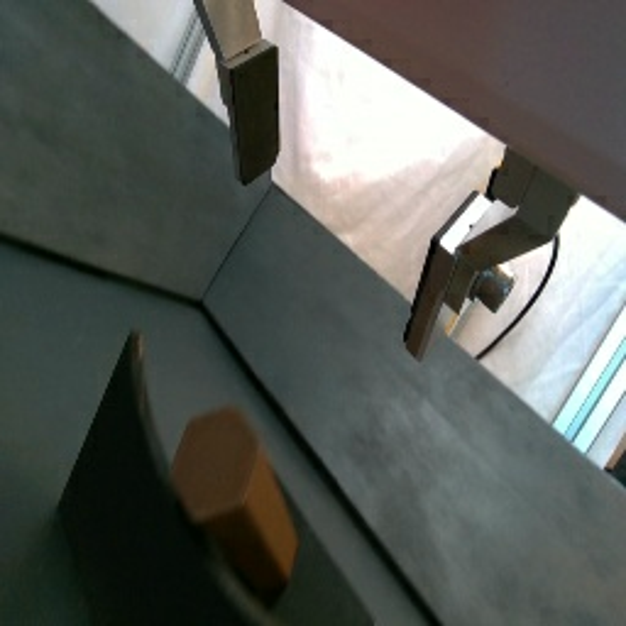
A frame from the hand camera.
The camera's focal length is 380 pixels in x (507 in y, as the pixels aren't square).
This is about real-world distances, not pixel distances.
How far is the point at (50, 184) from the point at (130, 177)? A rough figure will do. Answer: 8 cm
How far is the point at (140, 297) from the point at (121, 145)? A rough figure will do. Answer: 12 cm
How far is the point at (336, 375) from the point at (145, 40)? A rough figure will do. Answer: 84 cm
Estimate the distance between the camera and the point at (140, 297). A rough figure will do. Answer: 40 cm
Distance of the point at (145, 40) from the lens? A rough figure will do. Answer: 90 cm
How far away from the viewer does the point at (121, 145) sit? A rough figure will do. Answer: 39 cm
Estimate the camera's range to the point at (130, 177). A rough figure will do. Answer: 40 cm
